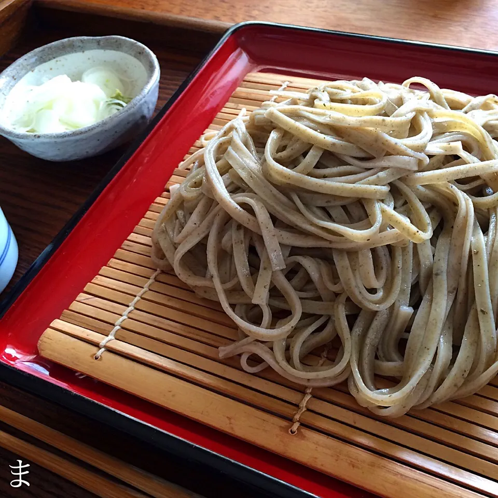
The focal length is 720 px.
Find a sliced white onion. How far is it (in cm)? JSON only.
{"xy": [65, 102], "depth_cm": 38.7}
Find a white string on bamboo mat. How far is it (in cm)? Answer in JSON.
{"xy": [145, 286], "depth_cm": 33.8}
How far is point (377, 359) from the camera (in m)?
0.305
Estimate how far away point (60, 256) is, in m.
0.346
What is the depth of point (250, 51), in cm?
43.7
